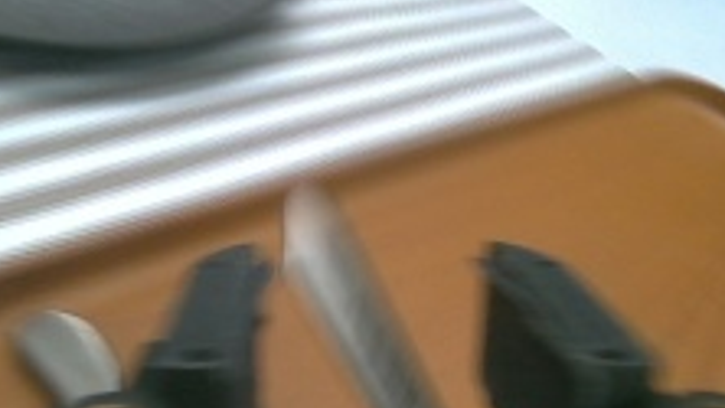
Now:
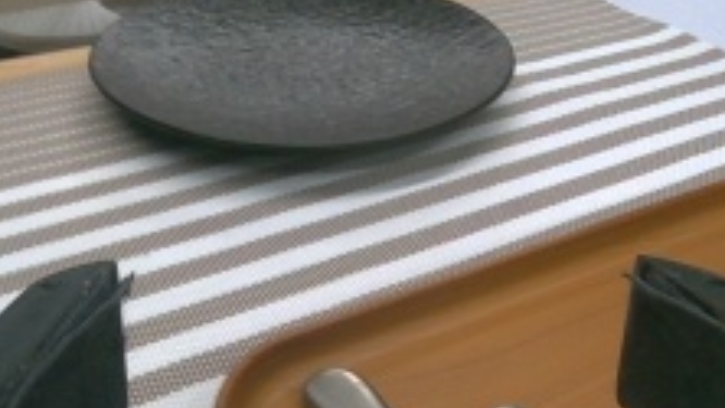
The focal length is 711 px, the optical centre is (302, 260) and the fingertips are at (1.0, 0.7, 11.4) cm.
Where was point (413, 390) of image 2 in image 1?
[145, 333]
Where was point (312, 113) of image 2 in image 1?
[63, 1]
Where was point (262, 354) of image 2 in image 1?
out of view
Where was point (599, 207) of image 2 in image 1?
[368, 140]
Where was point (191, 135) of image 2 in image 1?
out of view
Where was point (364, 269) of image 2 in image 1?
[107, 192]
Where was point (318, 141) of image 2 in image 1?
[66, 37]
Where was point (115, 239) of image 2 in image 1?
out of view
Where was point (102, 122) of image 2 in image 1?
out of view
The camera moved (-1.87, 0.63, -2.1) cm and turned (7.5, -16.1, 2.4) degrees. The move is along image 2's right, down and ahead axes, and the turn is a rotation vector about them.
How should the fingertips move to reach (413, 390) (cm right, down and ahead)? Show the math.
Match in image 1: (145, 333)
Lens distortion: small
Corrected for the turn = (145, 333) rotated by (-7.5, 16.1, -2.4) degrees = (351, 429)
Disparity in x = 351 - 413 = -62 px
Pixels from centre = 351 - 302 = 49 px
Depth = (focal length * move right - pixels from centre * move ahead) / disparity = (711 * (-1.87) - 49 * (-2.1)) / (-62) = (-1329.57 - (-102.9)) / (-62) = -1226.67 / (-62) = 19.8 cm
Right of the camera = (x - centre x) * depth / focal length = (413 - 302) * 19.8 / 711 = 3.1 cm
Down from the camera = (y - centre y) * depth / focal length = (390 - 260) * 19.8 / 711 = 3.6 cm
From the fingertips = (right, down, depth) - fingertips = (3.1, 3.6, 19.8) - (1.0, 0.7, 11.4) = (2.1, 2.9, 8.4) cm
Between the fingers? no
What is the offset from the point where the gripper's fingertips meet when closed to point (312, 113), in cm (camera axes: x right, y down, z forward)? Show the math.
Match in image 1: (63, 1)
Lens distortion: small
Corrected for the turn = (63, 1) rotated by (-7.5, 16.1, -2.4) degrees = (268, 118)
Disparity in x = 268 - 312 = -44 px
Pixels from centre = 268 - 302 = -34 px
Depth = (focal length * move right - pixels from centre * move ahead) / disparity = (711 * (-1.87) - (-34) * (-2.1)) / (-44) = (-1329.57 - 71.4) / (-44) = -1400.97 / (-44) = 31.8 cm
Right of the camera = (x - centre x) * depth / focal length = (312 - 302) * 31.8 / 711 = 0.4 cm
Down from the camera = (y - centre y) * depth / focal length = (113 - 260) * 31.8 / 711 = -6.6 cm
From the fingertips = (right, down, depth) - fingertips = (0.4, -6.6, 31.8) - (1.0, 0.7, 11.4) = (-0.6, -7.3, 20.4) cm
Between the fingers? no
